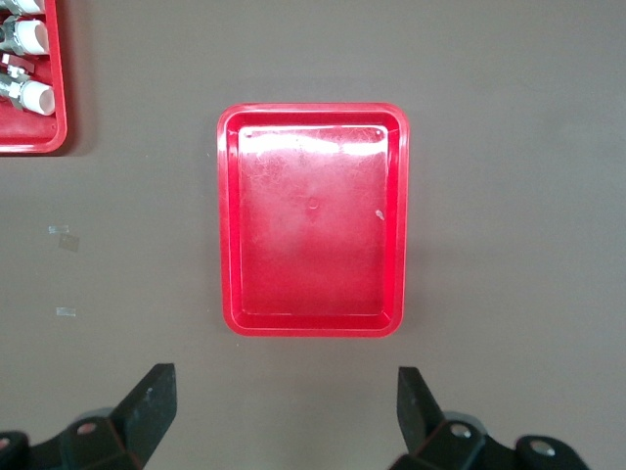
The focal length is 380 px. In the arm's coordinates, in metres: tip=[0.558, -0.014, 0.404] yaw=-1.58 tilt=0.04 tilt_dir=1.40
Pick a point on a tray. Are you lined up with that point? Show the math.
Tray: pixel (314, 181)
Where the gripper would land: (315, 246)
Offset right in the image: about 0.000 m
Offset up in the image: about 0.096 m
Image right, in the arm's axes = (cos(yaw), sin(yaw)) = (cos(-1.58), sin(-1.58)) = (-0.009, -1.000)
Image up, in the arm's axes = (-sin(yaw), cos(yaw)) = (1.000, -0.009)
Move = offset right * image right + offset up * image up = 0.000 * (-0.009, -1.000) + 0.096 * (1.000, -0.009) = (0.096, -0.001) m
Target = tip + move = (0.558, -0.014) + (0.096, -0.001) = (0.654, -0.015) m
Length of the move = sqrt(0.096^2 + (-0.001)^2) = 0.096 m
Lined up (within 0.02 m)? 0.096 >= 0.02, so no
